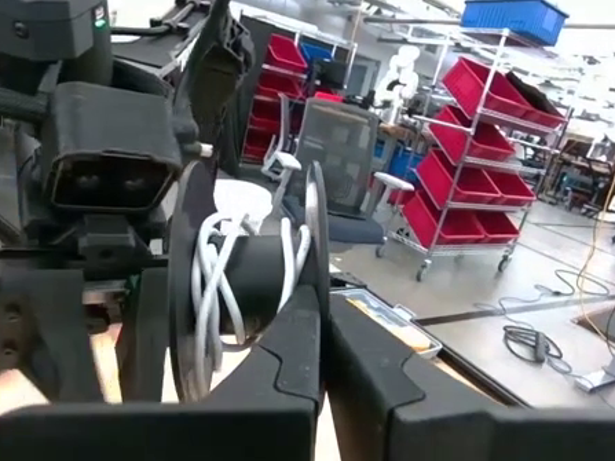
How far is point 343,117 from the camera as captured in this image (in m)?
2.858

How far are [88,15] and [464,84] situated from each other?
3.317m

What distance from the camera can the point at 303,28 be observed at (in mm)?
5169

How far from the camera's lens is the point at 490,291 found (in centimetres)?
346.9

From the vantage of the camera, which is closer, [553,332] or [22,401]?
[22,401]

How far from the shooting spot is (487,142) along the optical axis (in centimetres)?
330.7

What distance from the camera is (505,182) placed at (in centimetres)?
370.6

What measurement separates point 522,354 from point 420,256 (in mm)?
1307

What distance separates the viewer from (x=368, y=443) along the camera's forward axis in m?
0.068

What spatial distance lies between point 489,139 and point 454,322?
1.399 meters

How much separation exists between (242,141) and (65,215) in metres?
4.652

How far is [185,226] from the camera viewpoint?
11.7 cm

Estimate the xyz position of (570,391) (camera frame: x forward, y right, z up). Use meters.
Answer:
(2.351, 1.340, -0.825)

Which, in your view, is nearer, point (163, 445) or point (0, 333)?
point (163, 445)

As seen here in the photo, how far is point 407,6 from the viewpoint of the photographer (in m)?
5.348

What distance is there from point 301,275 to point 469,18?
3.598 metres

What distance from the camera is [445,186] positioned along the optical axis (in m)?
3.253

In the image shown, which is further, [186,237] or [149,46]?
[149,46]

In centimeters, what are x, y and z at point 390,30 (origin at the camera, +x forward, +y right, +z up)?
(548.7, 99.0, 242.5)

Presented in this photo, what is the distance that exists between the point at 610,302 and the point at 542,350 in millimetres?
1662

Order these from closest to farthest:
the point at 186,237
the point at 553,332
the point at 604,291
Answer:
the point at 186,237, the point at 553,332, the point at 604,291

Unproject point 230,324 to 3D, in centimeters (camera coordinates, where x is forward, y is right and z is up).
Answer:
(12.0, -2.1, -2.6)

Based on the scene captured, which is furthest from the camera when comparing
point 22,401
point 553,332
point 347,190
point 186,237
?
point 553,332
